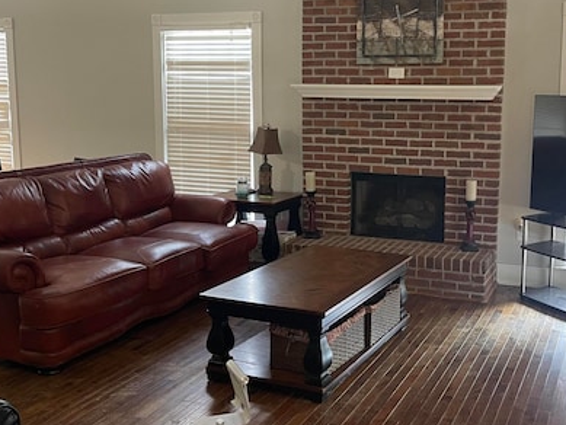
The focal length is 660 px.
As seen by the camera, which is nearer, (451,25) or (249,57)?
(451,25)

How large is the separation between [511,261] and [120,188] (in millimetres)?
3034

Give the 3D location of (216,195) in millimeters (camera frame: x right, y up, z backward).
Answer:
(-546, 142, -5523)

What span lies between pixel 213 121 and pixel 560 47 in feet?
10.2

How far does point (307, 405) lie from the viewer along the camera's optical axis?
3266mm

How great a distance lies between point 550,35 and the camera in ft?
15.3

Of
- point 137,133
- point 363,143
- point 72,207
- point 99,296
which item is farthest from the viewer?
point 137,133

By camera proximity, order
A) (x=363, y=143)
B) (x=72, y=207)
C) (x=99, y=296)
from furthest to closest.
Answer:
(x=363, y=143) > (x=72, y=207) > (x=99, y=296)

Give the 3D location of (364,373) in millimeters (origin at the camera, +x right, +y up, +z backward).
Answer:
(445, -871, -3597)

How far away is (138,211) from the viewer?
198 inches

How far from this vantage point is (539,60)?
4742mm

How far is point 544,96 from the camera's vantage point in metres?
4.49

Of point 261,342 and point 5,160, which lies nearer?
point 261,342

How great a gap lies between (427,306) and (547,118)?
1.60 metres

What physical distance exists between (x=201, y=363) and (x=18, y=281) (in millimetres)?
1053

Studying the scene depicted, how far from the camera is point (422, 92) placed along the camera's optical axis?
503 cm

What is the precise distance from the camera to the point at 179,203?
210 inches

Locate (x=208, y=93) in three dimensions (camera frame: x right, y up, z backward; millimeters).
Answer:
(-676, 1093, -6099)

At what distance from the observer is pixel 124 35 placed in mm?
6338

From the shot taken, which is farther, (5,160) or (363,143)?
(5,160)

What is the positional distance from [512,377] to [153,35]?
445 cm

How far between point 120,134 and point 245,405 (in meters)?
5.11

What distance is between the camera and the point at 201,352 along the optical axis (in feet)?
12.9
